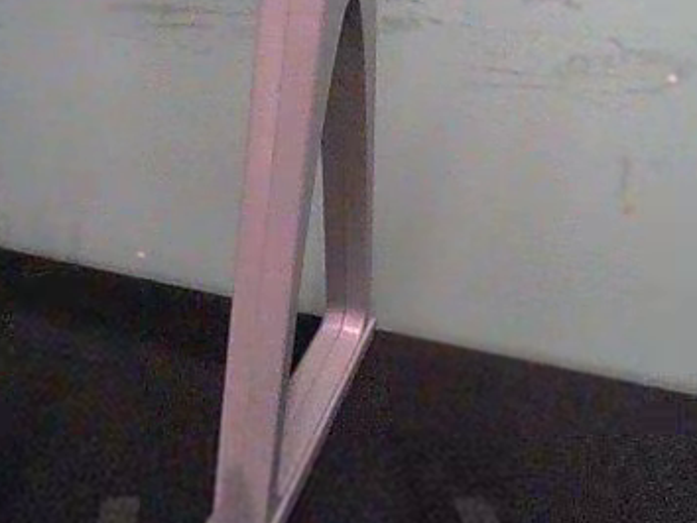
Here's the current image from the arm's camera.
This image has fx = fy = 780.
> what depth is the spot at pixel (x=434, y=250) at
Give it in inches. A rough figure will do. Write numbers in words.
Sixteen inches
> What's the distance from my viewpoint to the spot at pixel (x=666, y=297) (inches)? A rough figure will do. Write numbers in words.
Fifteen inches
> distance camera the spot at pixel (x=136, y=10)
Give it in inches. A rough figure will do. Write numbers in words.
Fifteen inches
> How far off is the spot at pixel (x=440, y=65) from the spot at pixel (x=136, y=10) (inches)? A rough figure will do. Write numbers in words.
Six inches
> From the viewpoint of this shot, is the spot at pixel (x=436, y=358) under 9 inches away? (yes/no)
No
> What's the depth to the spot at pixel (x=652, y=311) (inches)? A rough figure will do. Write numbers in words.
Sixteen inches
